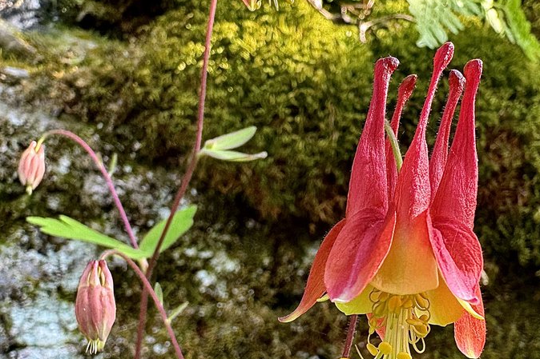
The red petal at (419, 151) lies at roughly 78 mm from the camera.
The estimated depth of the red columbine flower at (409, 242) from the camera is 77 mm.
Measured point to point, the red columbine flower at (409, 242) and the red petal at (419, 151) are 9 mm apart.
